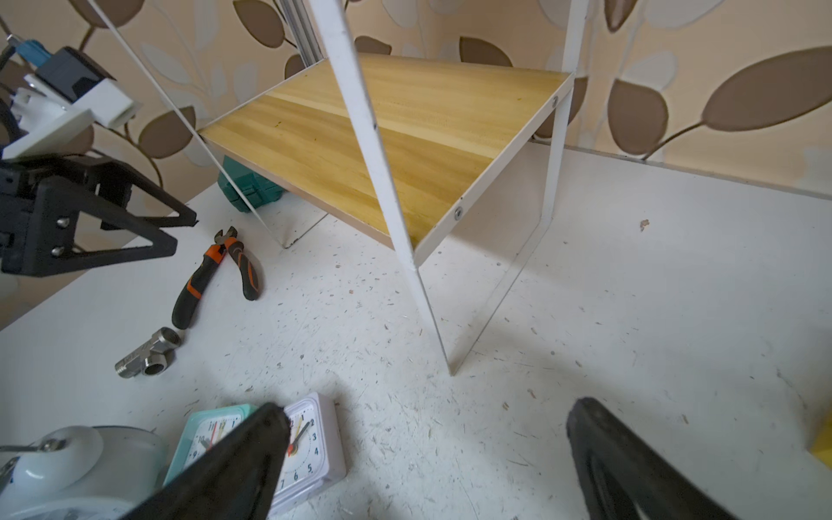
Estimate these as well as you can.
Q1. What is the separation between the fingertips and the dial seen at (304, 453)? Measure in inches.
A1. 7.4

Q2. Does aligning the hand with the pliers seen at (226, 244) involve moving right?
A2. No

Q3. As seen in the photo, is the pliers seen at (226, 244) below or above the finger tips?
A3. Above

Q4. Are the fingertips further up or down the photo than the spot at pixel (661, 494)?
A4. Up

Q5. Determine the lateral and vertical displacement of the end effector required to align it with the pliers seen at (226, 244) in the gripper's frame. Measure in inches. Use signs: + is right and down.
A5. [-11.0, 3.2]

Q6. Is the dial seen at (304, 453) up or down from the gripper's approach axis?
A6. down

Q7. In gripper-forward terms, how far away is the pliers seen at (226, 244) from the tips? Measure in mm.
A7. 305

